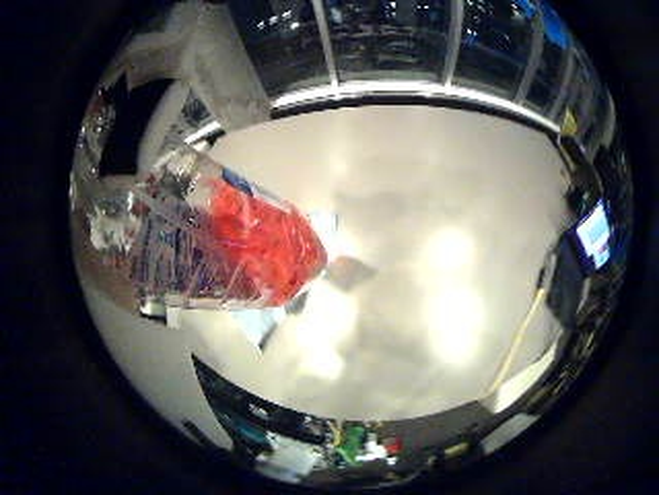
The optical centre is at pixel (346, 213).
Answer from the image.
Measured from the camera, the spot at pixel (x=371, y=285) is 282 mm away.
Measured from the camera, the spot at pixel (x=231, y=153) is 519 mm away.
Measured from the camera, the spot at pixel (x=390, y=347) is 223 mm away.
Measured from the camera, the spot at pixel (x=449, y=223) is 313 mm away.
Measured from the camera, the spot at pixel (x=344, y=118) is 505 mm away.
